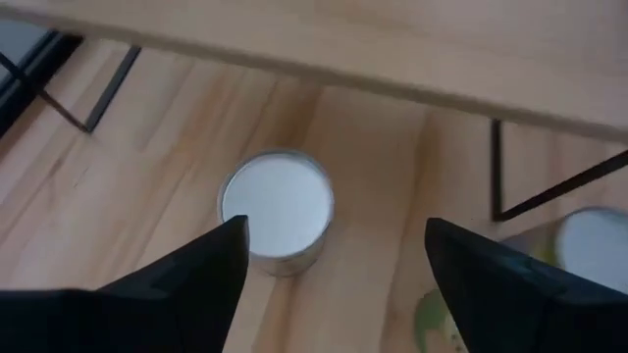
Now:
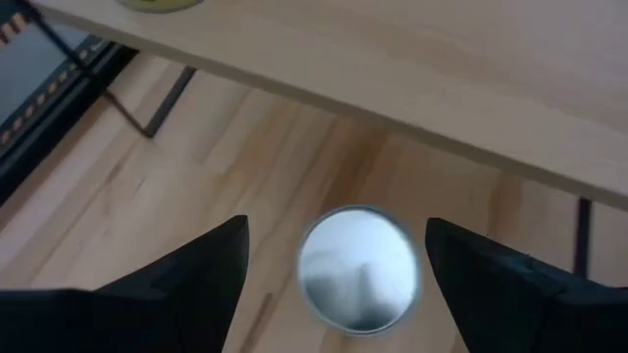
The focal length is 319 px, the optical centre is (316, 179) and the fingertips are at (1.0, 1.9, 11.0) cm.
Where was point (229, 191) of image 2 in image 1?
[172, 173]
